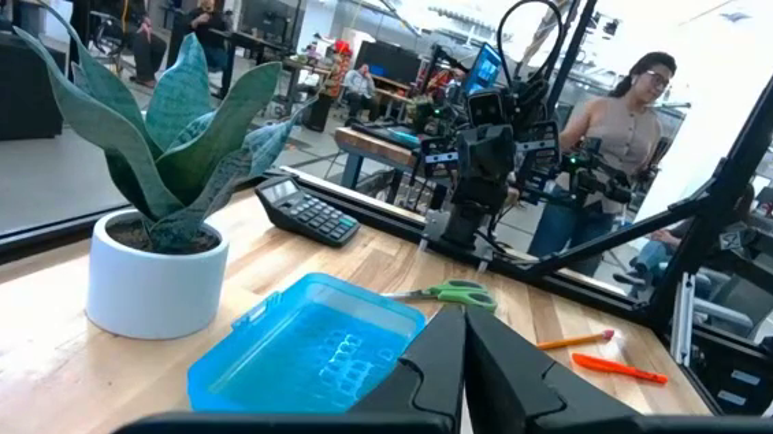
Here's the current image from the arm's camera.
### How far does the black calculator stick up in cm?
I'd say 3.6 centimeters.

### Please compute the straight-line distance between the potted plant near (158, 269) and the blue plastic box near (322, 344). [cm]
My estimate is 15.1 centimeters.

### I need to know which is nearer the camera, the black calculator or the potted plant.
The potted plant, by the look of it.

